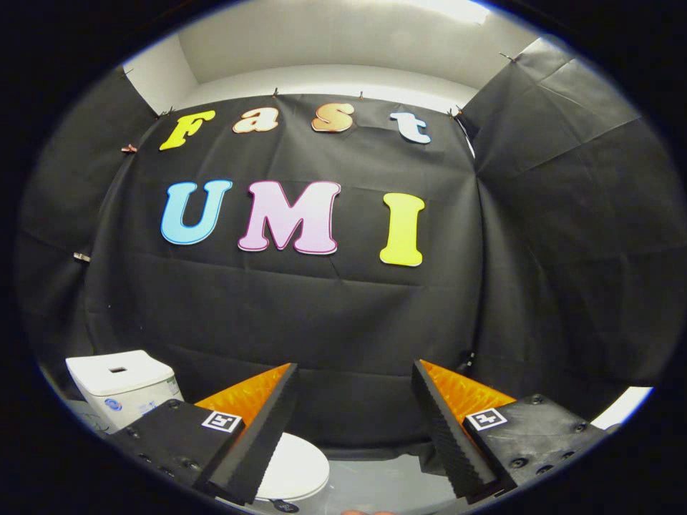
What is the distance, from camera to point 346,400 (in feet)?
2.36

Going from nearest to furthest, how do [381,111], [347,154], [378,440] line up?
[378,440], [347,154], [381,111]

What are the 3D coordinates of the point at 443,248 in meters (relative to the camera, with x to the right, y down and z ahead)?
(0.412, -0.046, 0.910)

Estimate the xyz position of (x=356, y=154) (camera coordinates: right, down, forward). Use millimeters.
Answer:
(52, -555, 1006)

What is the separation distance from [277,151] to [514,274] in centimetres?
119.8

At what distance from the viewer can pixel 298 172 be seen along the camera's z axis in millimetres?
945

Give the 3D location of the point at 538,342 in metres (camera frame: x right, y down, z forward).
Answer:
(0.653, 0.324, 0.533)

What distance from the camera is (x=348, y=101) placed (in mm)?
1137

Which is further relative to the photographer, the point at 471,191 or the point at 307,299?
the point at 471,191

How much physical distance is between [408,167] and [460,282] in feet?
2.14

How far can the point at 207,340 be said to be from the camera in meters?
0.75

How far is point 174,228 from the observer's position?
2.733 ft

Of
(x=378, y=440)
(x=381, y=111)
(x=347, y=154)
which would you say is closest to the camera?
(x=378, y=440)

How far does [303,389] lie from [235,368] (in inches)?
10.79

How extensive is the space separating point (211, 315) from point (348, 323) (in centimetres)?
52.7

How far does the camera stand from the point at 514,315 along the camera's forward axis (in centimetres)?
67.8

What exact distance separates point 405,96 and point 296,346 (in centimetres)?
188.0

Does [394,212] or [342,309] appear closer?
[342,309]

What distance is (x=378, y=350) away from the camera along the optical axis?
77.7 cm

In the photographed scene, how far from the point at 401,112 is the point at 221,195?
3.838ft

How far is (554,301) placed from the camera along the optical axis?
529mm

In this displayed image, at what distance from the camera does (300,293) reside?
81.1 cm

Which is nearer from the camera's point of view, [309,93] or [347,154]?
[347,154]
